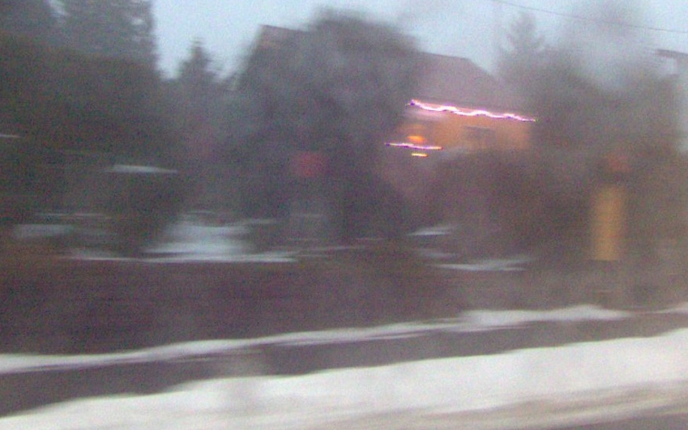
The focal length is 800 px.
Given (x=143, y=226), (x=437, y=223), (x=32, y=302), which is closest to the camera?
(x=32, y=302)

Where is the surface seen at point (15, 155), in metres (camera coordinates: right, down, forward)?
(-3.42, -0.60, 8.25)

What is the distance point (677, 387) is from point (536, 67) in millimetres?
6722

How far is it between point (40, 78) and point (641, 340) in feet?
33.9

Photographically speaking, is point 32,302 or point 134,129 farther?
point 134,129

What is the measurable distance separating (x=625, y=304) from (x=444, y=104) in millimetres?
18934

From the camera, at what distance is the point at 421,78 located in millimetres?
15185

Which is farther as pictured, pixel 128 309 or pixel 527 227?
pixel 527 227

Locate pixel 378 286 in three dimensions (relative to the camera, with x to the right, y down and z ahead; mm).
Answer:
(429, 868, 10116)

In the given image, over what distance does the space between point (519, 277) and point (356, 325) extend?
3.38 metres

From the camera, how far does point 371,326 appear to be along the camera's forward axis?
32.1 ft

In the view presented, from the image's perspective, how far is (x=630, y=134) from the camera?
12.3m

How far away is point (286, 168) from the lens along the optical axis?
1328cm

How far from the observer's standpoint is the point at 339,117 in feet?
43.8

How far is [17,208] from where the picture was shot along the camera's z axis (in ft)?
25.0

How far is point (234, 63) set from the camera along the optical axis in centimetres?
1452

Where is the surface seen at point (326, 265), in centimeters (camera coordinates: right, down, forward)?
(-22, 58, 961)

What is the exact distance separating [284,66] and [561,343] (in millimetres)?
7070

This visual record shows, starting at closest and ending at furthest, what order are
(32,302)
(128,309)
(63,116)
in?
(32,302), (128,309), (63,116)

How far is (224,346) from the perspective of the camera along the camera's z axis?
8408mm

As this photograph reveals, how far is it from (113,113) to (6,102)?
6.38ft

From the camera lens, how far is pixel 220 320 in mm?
8618

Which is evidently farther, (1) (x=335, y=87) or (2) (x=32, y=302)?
(1) (x=335, y=87)
